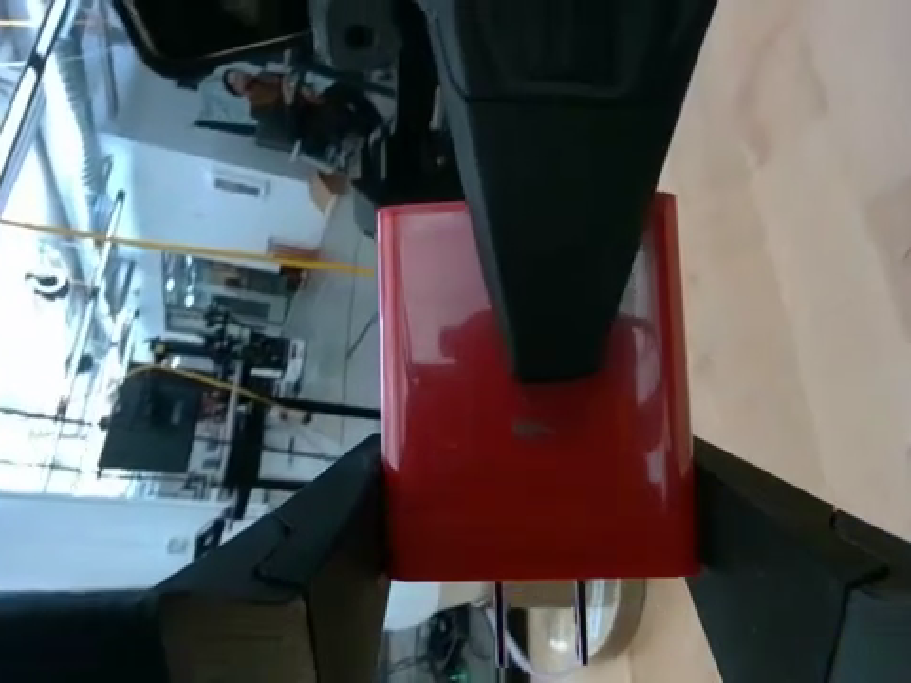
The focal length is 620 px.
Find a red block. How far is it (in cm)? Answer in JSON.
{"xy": [538, 473], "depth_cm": 8.8}
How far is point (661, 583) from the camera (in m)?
0.322
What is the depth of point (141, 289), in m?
4.105
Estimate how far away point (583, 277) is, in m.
0.078
